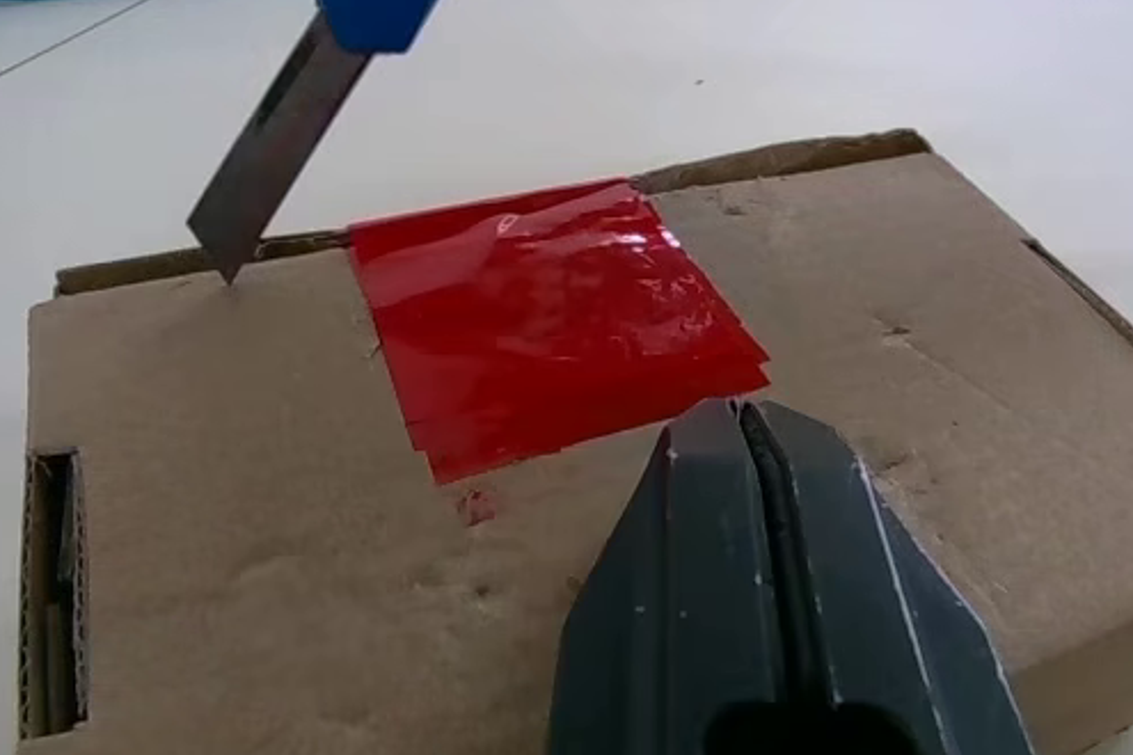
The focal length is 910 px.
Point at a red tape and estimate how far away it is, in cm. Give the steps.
Location: (545, 321)
Edge pixels: (385, 359), (697, 268)
Apparent size = sqrt((697 - 385)**2 + (359 - 268)**2) = 325 px
True size ~ 4.6 cm
Depth = focal length * true size / apparent size = 910 * 4.6 / 325 = 12.9 cm
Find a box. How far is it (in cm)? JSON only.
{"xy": [284, 680], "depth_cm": 8.5}
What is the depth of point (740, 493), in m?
0.078
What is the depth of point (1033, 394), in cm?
12.3
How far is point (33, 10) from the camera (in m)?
0.322
